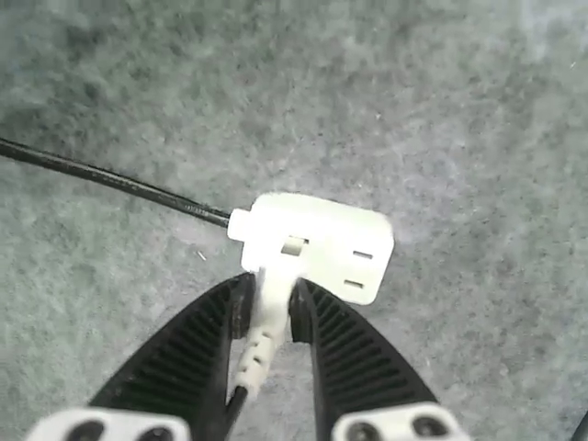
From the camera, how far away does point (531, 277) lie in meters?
0.150

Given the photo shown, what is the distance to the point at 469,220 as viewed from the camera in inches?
5.57

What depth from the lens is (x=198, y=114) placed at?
133mm

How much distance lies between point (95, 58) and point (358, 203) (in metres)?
0.095

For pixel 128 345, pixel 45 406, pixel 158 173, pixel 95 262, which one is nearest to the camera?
pixel 158 173

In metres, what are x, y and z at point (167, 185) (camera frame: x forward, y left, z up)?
(0.146, 0.048, 0.013)

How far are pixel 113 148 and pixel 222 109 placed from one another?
0.042m

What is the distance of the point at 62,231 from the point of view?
0.161 metres

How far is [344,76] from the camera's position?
12.3 cm

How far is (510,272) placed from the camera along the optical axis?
0.493 ft

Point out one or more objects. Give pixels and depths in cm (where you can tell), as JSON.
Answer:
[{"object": "grey mat", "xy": [459, 110], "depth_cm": 12.5}, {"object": "white socket block", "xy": [317, 243], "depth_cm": 13.8}, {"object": "black cable", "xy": [110, 179]}, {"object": "white plug", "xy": [259, 342], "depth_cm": 12.3}]

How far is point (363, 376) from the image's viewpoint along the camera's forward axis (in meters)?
0.089

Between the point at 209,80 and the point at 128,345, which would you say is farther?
the point at 128,345

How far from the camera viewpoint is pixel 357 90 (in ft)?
0.409

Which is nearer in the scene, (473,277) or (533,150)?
(533,150)

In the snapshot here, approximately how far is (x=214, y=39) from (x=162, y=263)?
87mm

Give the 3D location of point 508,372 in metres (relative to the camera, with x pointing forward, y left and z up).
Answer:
(0.174, -0.085, -0.063)

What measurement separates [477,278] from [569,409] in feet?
0.282
